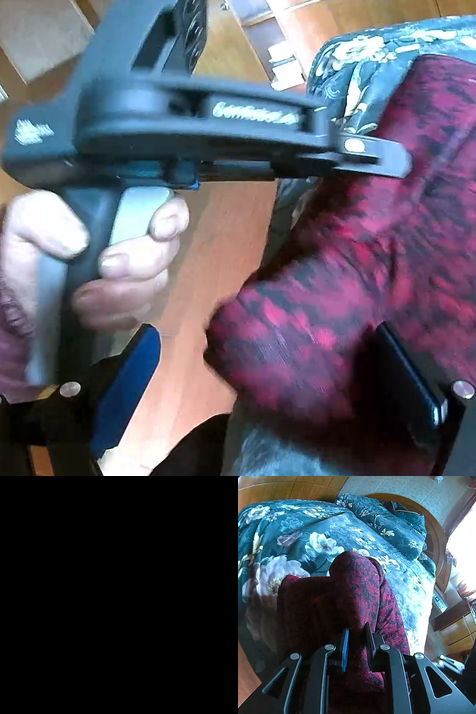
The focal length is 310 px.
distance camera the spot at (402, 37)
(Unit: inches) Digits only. 26.1
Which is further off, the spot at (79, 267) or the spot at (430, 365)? spot at (79, 267)
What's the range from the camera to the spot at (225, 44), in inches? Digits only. 90.1
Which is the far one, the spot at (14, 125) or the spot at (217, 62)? spot at (217, 62)
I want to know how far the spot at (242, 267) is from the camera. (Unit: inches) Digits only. 46.2
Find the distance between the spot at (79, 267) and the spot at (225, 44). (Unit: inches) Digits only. 108.8
